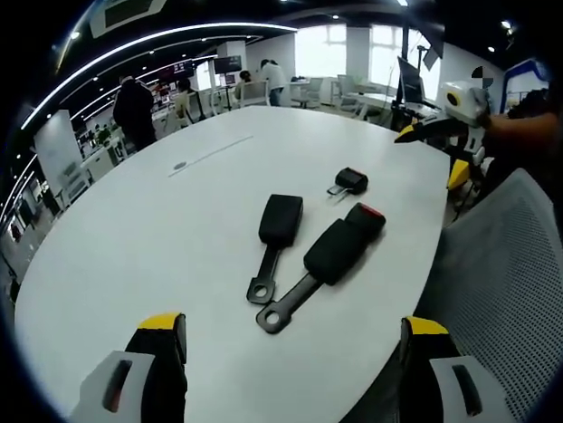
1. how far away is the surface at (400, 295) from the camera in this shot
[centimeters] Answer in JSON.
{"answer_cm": 17.6}
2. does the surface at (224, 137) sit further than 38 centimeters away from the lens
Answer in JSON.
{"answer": true}
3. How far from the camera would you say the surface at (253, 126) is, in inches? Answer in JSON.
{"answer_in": 25.1}
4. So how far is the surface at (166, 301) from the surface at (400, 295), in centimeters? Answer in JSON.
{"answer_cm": 28.6}
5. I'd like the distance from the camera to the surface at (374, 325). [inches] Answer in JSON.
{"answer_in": 6.2}
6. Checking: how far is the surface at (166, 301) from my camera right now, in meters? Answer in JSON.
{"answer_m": 0.192}
